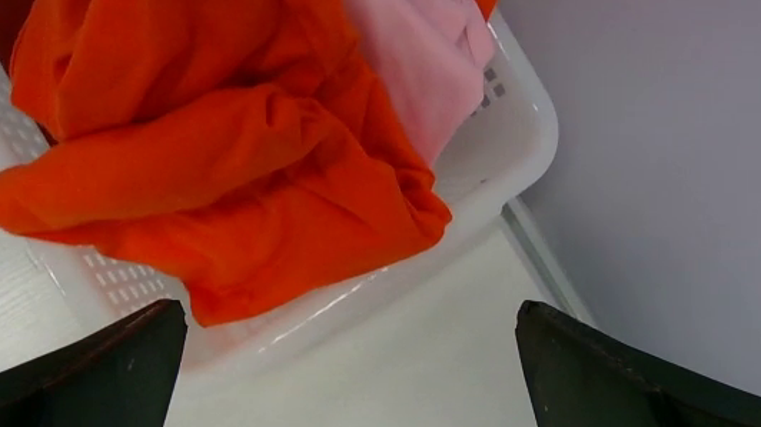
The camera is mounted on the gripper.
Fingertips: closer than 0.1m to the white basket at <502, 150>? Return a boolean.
false
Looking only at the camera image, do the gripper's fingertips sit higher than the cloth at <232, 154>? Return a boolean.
False.
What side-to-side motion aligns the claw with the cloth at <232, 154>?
1.6in left.
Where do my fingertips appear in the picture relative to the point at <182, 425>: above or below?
Above.
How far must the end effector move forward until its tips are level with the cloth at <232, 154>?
About 2.7in.
